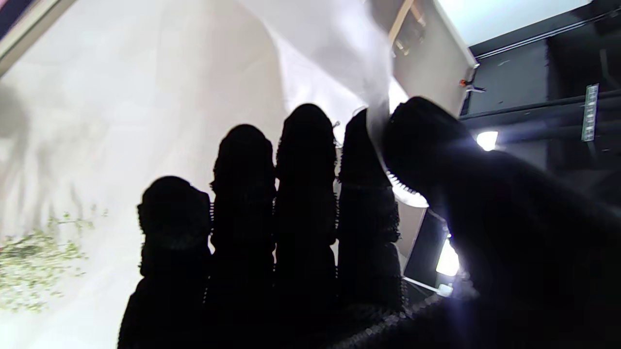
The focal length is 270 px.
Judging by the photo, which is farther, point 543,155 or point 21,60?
point 543,155

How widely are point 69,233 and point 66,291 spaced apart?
0.355 feet

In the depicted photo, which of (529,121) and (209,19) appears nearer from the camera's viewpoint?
(209,19)

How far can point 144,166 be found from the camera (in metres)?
0.55

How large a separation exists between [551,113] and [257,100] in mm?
2374

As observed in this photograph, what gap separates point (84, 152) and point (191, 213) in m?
0.56

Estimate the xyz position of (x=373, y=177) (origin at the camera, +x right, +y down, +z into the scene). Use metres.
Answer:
(0.026, 0.002, 0.096)

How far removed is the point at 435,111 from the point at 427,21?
115.5 cm

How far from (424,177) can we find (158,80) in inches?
24.36

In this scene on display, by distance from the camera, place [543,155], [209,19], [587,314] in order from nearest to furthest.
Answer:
1. [587,314]
2. [209,19]
3. [543,155]

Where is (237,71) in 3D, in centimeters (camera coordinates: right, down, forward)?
(-15.1, -24.0, 62.6)

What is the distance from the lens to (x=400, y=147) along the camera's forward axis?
0.08 metres

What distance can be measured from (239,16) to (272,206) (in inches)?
26.20

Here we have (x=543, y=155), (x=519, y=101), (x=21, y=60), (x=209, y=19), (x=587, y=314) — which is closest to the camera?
(x=587, y=314)

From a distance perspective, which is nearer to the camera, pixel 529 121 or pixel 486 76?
pixel 529 121

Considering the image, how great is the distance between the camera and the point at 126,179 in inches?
20.94

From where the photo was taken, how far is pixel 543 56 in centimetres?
223.9

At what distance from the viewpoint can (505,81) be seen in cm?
232.7

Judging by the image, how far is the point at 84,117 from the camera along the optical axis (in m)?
0.49

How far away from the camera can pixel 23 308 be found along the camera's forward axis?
0.45 meters

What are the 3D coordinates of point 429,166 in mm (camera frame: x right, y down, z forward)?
(34, -2, 71)

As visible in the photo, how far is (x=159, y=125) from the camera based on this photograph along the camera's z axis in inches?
22.01

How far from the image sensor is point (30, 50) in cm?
44.7
